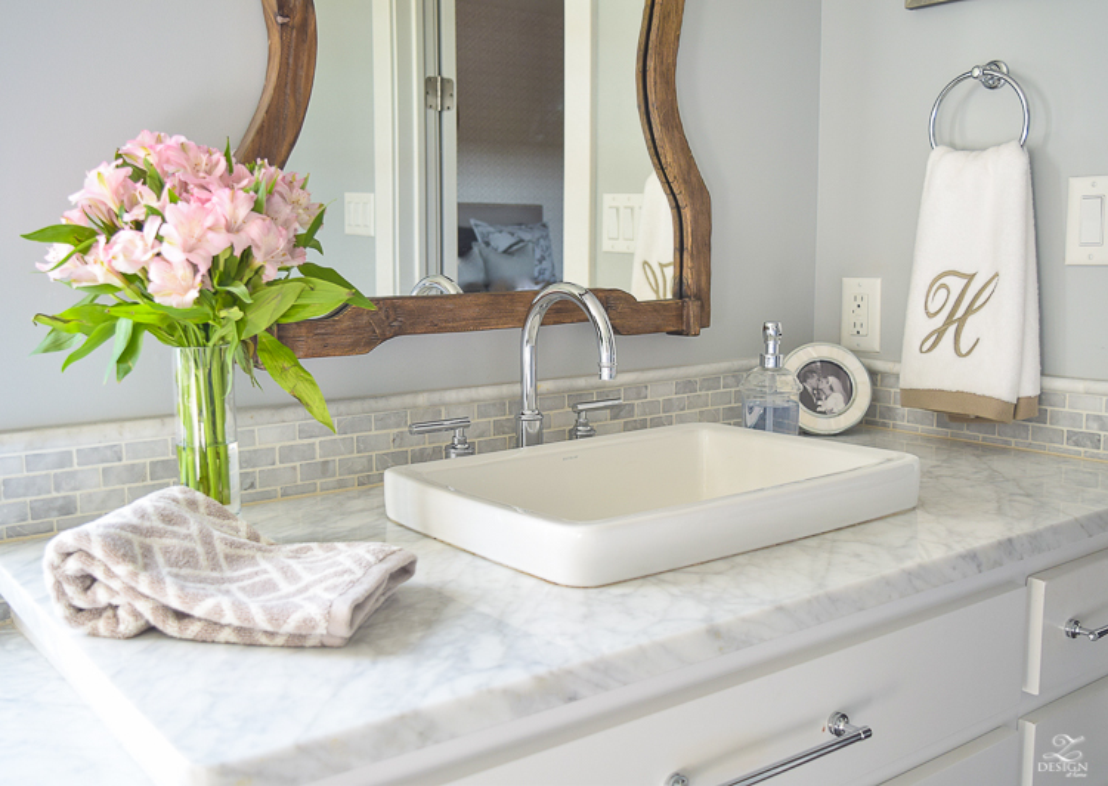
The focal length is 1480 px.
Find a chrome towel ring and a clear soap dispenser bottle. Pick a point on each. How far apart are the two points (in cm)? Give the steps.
Chrome towel ring: pixel (990, 81), depth ≈ 225.3 cm
Clear soap dispenser bottle: pixel (771, 390), depth ≈ 226.5 cm
Difference in the image plane ≈ 57.5 cm
Depth difference = 226.5 - 225.3 = 1.2 cm
Distance = sqrt(difference in the image plane^2 + depth difference^2) = sqrt(57.5^2 + 1.2^2) = 57.5 cm
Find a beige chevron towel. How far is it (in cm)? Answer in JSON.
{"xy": [214, 578], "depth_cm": 151.4}
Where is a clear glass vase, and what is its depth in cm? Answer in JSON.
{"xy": [207, 423], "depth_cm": 171.9}
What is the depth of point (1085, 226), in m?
2.167
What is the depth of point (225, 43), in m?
1.848
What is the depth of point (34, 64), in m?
1.732
